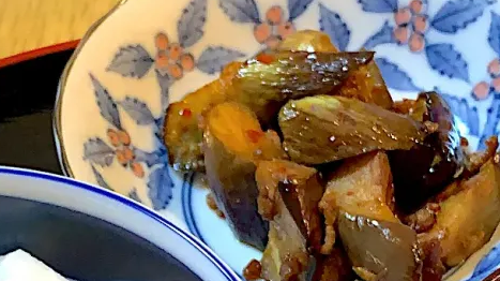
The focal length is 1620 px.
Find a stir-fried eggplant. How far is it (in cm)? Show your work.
Pixel: (337, 175)
Edge pixels: (181, 101), (483, 246)
Apparent span = sqrt((483 - 181)**2 + (246 - 101)**2) = 335 px
True span ~ 8.8 cm
Distance = focal length * true span / apparent span = 1620 * 8.8 / 335 = 42.6 cm
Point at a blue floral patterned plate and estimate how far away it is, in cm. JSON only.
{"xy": [412, 54], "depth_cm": 48.0}
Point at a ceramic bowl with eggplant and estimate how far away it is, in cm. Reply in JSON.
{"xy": [351, 126], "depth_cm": 42.5}
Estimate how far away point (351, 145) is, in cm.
42.4
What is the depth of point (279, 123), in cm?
43.6
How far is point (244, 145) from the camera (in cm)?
43.0
